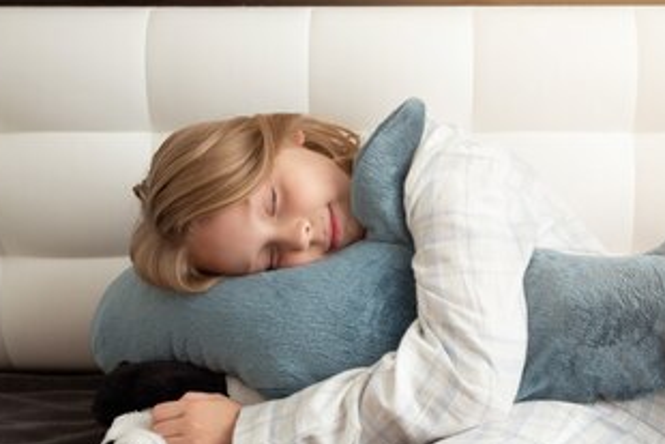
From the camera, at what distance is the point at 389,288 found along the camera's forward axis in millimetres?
1239

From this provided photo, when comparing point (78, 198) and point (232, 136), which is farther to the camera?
point (78, 198)

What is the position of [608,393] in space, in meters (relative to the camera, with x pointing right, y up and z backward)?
(0.31, -0.19, -1.20)

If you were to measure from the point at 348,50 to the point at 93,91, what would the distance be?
0.38m

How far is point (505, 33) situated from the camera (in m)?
1.61

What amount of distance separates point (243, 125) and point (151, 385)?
326mm

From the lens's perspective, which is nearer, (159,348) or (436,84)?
(159,348)

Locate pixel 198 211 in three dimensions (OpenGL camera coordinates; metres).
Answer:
(-0.15, 0.01, -1.27)

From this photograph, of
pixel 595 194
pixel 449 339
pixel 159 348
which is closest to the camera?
pixel 449 339

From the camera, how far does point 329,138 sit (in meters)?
1.41

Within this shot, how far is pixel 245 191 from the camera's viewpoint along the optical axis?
126 centimetres

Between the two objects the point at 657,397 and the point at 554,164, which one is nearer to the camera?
the point at 657,397

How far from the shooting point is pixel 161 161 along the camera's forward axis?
1.34m

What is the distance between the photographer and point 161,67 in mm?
1656

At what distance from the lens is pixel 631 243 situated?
161 cm

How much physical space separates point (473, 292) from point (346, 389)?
0.55 ft

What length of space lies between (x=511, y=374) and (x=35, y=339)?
86cm

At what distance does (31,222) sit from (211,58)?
0.36 meters

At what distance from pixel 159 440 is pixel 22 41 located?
0.74m

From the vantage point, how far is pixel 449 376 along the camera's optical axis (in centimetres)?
111

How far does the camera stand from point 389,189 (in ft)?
4.12

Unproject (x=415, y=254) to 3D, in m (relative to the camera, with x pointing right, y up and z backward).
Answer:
(0.09, -0.04, -1.24)

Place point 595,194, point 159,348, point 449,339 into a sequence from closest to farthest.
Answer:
1. point 449,339
2. point 159,348
3. point 595,194
